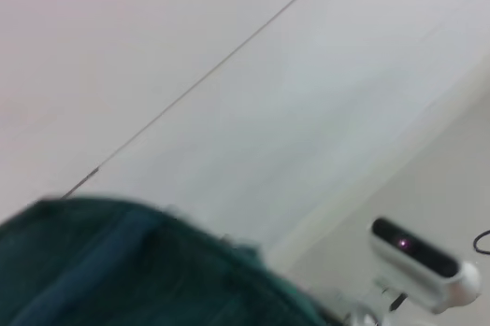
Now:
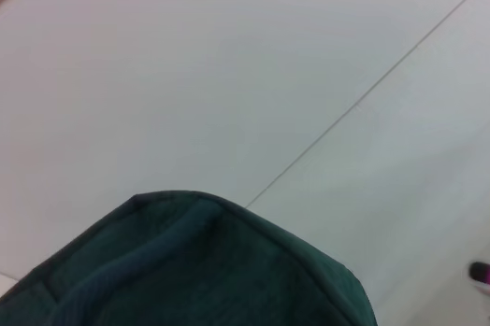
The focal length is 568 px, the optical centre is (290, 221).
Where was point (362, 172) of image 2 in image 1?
[266, 104]
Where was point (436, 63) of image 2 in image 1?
out of view
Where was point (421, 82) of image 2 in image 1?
[333, 10]
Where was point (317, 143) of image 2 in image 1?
[216, 70]
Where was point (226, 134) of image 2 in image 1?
[104, 53]
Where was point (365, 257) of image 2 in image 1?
[266, 192]
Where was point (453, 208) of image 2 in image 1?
[358, 145]
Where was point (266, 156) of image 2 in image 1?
[154, 81]
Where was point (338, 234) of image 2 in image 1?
[238, 169]
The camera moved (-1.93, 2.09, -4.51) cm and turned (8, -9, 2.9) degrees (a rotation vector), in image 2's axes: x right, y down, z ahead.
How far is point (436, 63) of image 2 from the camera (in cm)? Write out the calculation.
Same point in image 1: out of view, so can't triangulate
Estimated depth ≈ 73.7 cm
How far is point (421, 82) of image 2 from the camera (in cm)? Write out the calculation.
Same point in image 1: (333, 10)
Lens distortion: small
Corrected for the turn = (333, 10) rotated by (-8, 9, -2.9) degrees = (412, 89)
Parallax in x = 412 - 421 = -9 px, too small to triangulate
Estimated depth ≈ 74.4 cm
